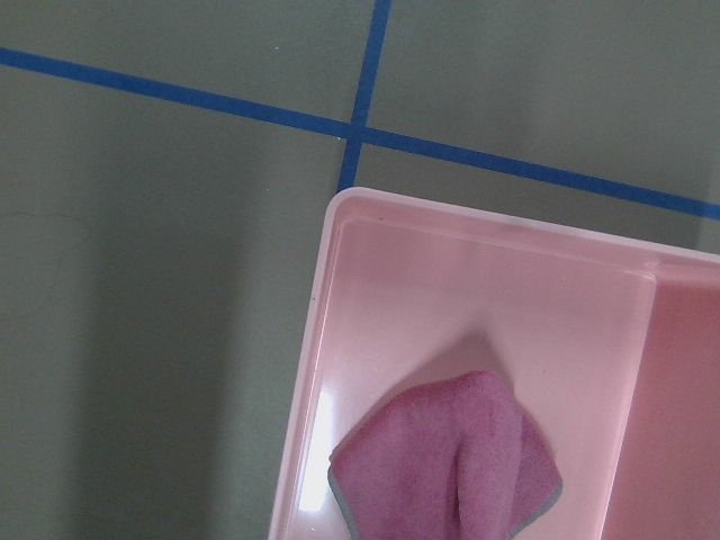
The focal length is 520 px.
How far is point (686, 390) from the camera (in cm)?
32.1
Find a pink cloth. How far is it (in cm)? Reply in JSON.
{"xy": [448, 464], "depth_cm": 32.2}
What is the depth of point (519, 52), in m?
0.34
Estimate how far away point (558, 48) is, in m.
0.34
